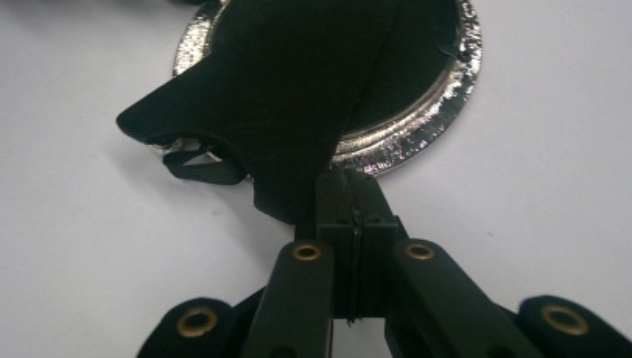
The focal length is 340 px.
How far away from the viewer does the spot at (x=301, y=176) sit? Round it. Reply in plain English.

The camera is 4 in from the spot at (x=301, y=176).

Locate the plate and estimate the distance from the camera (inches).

(x=458, y=75), 5 in

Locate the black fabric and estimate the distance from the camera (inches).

(x=294, y=83), 5 in

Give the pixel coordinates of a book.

I can't answer that: there isn't a book in the photo.

